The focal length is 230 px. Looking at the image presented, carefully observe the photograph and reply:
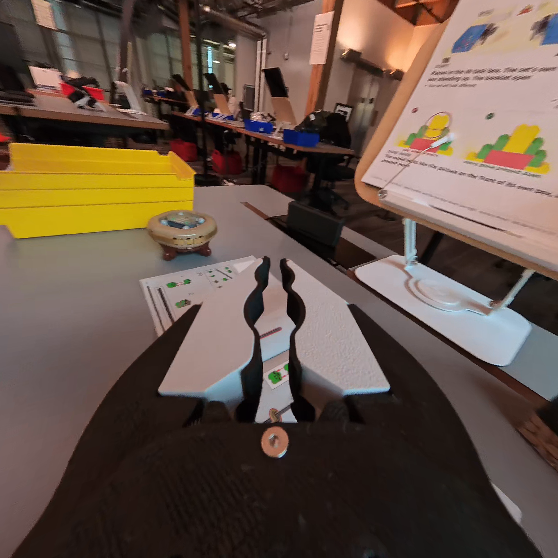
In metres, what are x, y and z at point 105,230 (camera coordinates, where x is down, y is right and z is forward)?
(-0.086, -0.306, 0.412)

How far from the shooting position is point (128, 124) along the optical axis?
1.301 metres

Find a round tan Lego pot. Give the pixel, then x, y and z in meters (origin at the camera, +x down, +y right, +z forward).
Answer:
(182, 232), at (-0.067, -0.139, 0.338)

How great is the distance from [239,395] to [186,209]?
45.9 centimetres

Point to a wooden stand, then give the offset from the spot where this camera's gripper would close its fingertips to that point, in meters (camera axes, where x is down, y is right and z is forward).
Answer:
(370, 167), offset (-0.147, 0.134, 0.184)

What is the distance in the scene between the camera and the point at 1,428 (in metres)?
0.168

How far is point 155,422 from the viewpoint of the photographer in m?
0.057

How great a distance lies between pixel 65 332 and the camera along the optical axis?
0.239 m

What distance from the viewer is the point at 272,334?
25.4cm

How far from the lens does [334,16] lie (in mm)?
2611

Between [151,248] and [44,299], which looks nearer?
[44,299]

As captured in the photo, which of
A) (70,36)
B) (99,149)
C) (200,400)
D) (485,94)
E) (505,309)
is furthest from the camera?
(70,36)

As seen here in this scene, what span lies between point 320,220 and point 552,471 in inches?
16.31

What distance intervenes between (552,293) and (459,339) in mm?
2609

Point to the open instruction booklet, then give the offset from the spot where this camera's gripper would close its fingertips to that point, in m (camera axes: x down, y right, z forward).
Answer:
[193, 289], offset (0.028, -0.115, 0.165)

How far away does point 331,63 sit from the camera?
9.498ft

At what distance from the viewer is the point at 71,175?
0.343 m

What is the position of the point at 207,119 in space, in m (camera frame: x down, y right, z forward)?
(-2.234, -1.006, 3.275)

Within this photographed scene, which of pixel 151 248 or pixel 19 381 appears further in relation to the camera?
pixel 151 248

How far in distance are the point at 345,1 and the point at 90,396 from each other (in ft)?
23.273
